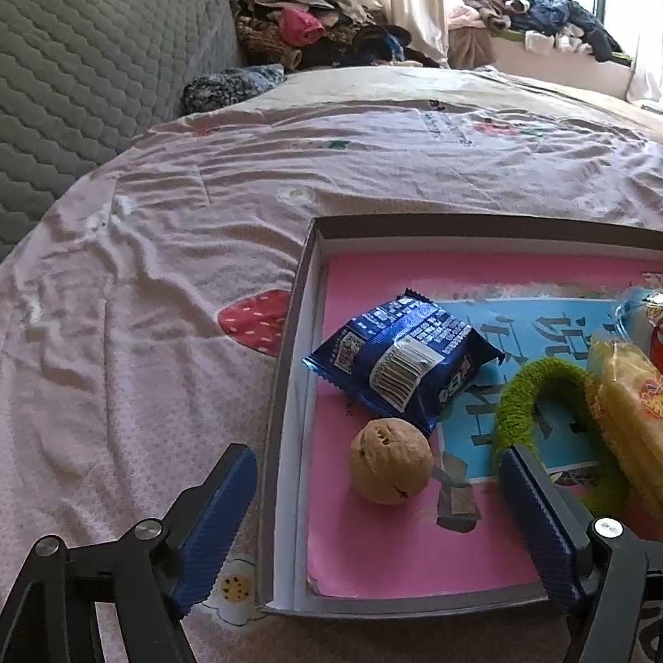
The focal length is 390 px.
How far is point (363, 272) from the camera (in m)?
0.25
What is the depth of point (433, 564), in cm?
13.3
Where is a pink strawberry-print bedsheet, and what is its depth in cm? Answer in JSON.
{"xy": [92, 317], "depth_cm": 22.8}
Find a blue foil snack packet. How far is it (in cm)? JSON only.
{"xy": [404, 355], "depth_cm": 17.0}
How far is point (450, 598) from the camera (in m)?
0.12
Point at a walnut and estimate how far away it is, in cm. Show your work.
Location: (390, 461)
Endpoints: (349, 462), (433, 462)
Size in the image = 433 − 349 = 84 px
Physical size ≈ 3.2 cm
Depth = focal length × physical size ÷ size in the image = 390 × 3.2 ÷ 84 = 14.9 cm
